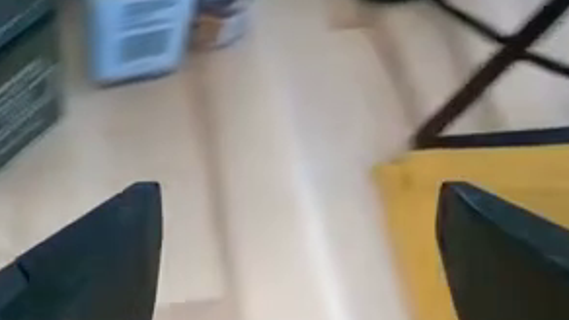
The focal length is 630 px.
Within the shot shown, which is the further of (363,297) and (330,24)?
(330,24)

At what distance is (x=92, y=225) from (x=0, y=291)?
19 mm

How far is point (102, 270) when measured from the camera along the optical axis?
0.240 feet

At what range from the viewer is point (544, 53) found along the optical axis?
0.400 metres

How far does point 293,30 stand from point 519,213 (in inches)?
10.73

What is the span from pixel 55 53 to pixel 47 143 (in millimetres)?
57

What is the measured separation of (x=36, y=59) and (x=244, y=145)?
11.3cm

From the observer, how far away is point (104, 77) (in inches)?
11.43

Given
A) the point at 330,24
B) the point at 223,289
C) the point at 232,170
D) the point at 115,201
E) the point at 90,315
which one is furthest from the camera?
the point at 330,24

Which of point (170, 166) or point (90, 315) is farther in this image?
point (170, 166)

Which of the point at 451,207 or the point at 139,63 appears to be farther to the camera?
the point at 139,63

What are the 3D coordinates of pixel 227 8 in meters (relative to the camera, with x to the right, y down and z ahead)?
(-0.028, -0.073, 0.302)

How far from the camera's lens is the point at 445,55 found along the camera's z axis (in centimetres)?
37.4

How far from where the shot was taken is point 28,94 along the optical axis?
0.802 ft

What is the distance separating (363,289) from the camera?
0.295 meters

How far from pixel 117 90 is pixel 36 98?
2.25 inches

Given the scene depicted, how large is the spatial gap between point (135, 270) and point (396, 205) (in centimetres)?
23.9

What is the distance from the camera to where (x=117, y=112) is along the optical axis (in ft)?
0.981

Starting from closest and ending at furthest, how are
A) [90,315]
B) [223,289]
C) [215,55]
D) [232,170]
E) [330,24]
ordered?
[90,315], [223,289], [232,170], [215,55], [330,24]

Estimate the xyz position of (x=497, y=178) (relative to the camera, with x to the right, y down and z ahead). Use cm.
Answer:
(10.8, 0.9, 33.2)

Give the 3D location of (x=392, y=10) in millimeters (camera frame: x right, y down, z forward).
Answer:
(64, -90, 378)

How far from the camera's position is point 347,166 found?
1.053ft

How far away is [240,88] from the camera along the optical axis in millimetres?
324
